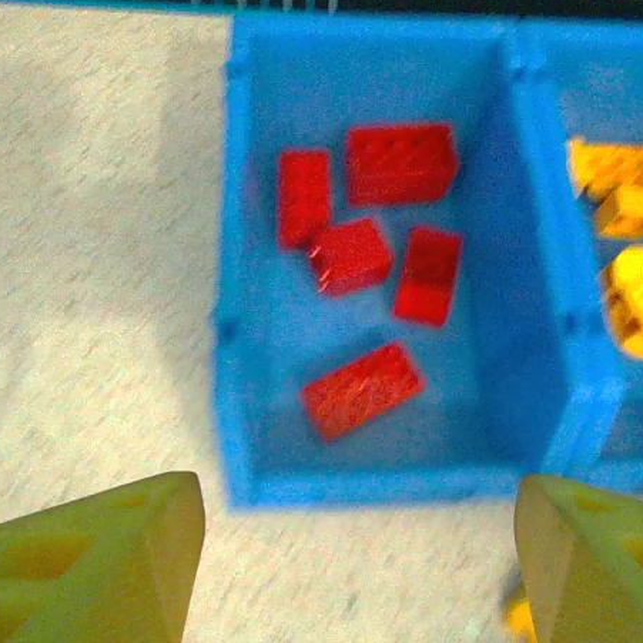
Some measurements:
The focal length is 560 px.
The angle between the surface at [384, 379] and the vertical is 88 deg.
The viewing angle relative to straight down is 20 deg.
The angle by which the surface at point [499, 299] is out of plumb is 1 deg.
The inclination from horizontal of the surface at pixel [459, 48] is 82 deg.
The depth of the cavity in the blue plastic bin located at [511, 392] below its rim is 4 inches.
